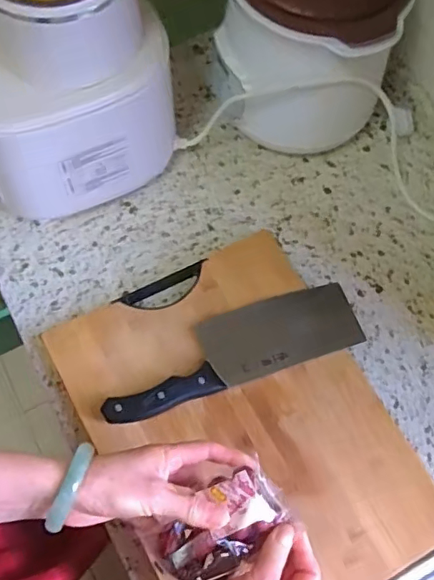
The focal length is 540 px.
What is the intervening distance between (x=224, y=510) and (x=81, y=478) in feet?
0.374

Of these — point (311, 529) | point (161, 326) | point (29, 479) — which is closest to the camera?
point (29, 479)

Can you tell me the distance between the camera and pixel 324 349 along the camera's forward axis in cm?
59.0

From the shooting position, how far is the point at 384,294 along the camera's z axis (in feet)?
2.171

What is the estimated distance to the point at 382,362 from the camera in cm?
62.3

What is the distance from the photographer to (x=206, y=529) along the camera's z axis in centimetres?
40.0

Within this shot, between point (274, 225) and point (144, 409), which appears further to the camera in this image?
point (274, 225)

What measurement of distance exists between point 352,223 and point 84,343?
0.366 metres

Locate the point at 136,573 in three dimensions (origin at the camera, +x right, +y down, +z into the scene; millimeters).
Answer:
(-81, 284, 515)

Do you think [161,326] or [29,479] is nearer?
[29,479]

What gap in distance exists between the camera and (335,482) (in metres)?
0.535

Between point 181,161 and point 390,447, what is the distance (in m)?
0.439

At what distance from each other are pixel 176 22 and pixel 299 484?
26.29 inches

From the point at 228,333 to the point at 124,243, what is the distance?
181 mm

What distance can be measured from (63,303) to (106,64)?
0.257 m

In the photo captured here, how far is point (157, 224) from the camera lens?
0.691m

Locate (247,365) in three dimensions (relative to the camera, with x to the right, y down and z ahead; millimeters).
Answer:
(34, 84, 589)

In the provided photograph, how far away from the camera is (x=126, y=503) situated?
1.230 ft

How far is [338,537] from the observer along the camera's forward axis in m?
0.510

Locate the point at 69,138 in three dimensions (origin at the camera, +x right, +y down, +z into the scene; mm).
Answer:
(-147, -149, 570)

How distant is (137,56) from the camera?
58.1cm

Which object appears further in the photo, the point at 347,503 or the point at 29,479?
the point at 347,503

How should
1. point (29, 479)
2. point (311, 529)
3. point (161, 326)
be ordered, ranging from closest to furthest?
point (29, 479), point (311, 529), point (161, 326)
